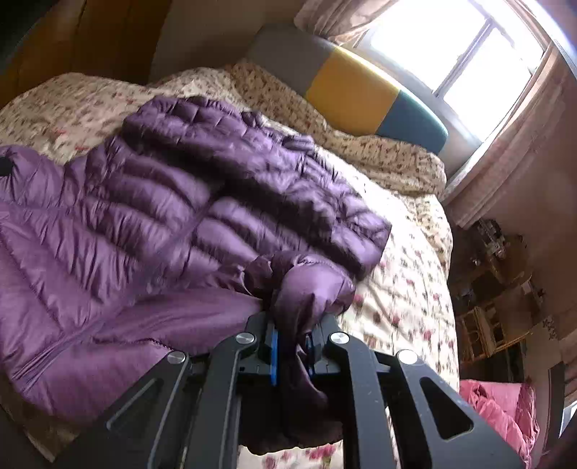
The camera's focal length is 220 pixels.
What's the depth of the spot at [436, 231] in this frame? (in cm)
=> 75.8 cm.
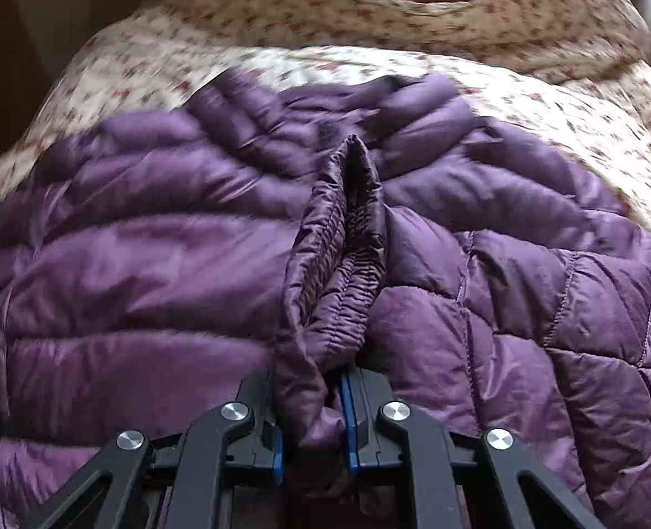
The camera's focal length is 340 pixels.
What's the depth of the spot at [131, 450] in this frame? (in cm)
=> 5.7 cm.
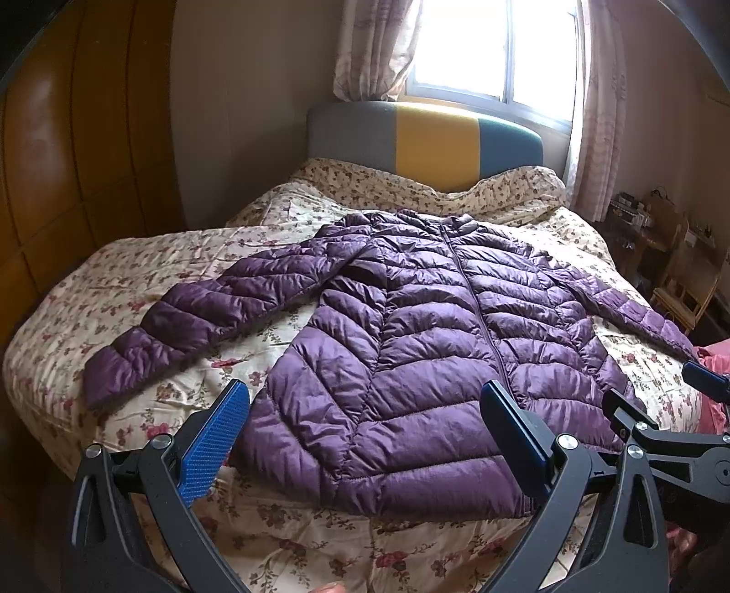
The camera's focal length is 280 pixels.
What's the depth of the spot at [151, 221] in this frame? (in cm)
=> 121.0 cm.
